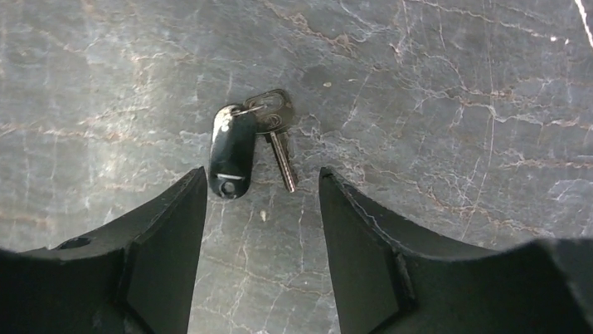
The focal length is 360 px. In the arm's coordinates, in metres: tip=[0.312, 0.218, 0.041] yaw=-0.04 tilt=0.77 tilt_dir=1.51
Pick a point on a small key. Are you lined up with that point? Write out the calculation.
Small key: pixel (271, 105)
Where the gripper would land if lowered straight down: (261, 161)
Offset right in the image: about 0.005 m
Offset up in the image: about 0.028 m
Image right, in the arm's axes = (cos(yaw), sin(yaw)) = (cos(-0.04), sin(-0.04)) = (0.999, -0.040)
Image up, in the arm's axes = (-sin(yaw), cos(yaw)) = (0.040, 0.999)
Move = offset right * image right + offset up * image up = 0.005 * (0.999, -0.040) + 0.028 * (0.040, 0.999) = (0.006, 0.028) m
Goal = tip + move = (0.312, 0.218) + (0.006, 0.028) = (0.318, 0.246) m
Distance to move = sqrt(0.006^2 + 0.028^2) = 0.029 m
Lined up (within 0.02 m)? 0.029 >= 0.02, so no
